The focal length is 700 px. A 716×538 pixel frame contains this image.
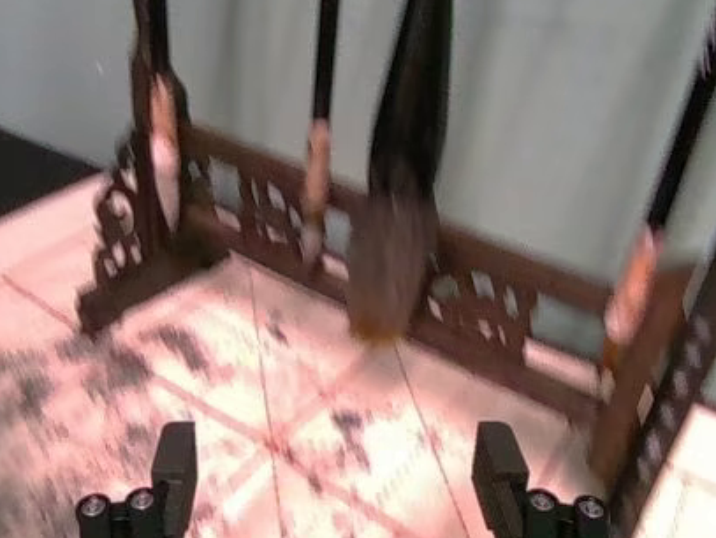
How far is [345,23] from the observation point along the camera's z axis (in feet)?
1.194

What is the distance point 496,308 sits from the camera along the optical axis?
0.862ft

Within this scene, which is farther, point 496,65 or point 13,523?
point 496,65

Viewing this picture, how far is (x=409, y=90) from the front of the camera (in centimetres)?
21.7

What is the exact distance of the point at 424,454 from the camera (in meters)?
0.306

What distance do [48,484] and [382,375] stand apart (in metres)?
0.157

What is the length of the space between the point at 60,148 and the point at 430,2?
40.8cm

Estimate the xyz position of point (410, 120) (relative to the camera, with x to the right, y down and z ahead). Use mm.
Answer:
(17, -48, 221)

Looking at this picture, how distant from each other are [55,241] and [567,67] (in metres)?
0.305

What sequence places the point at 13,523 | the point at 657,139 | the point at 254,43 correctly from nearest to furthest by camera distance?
the point at 13,523 → the point at 657,139 → the point at 254,43

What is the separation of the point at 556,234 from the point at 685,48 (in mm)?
105

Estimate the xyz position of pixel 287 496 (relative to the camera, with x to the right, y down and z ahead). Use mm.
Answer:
(-28, 90, 280)

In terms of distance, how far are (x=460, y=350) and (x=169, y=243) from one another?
0.170 meters

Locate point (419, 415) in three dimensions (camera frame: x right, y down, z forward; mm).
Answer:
(28, 67, 324)

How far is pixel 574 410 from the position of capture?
26.0 cm

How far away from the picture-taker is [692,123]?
0.187m

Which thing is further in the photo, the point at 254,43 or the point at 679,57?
the point at 254,43

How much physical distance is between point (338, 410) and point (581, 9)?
21.0 cm

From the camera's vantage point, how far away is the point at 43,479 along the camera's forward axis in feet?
0.894

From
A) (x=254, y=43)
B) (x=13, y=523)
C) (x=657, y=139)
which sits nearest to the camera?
(x=13, y=523)

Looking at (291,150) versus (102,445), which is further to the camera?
(291,150)

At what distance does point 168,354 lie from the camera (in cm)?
34.0

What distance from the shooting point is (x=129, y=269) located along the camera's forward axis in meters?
0.352
